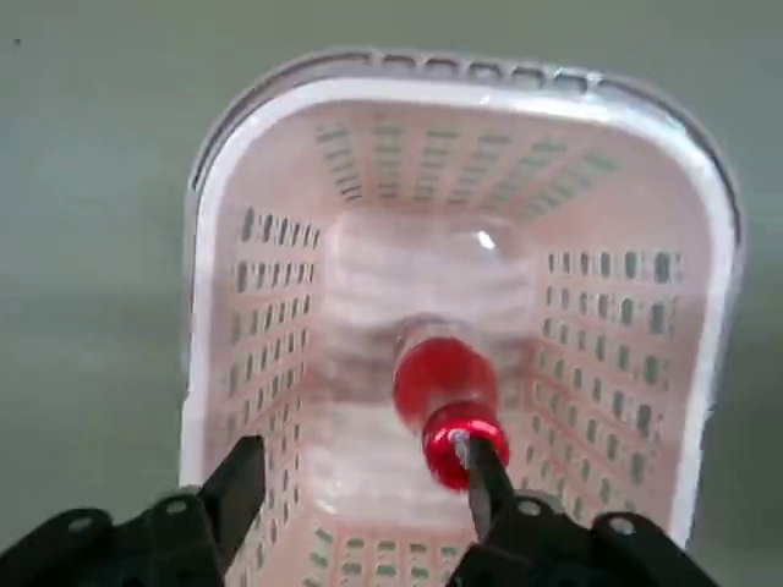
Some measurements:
### What move in the gripper's own frame would carry the fingertips to the red bottle at (443,389)? [cm] Round it. Don't use digits.
right by three centimetres, up by one centimetre, forward by three centimetres

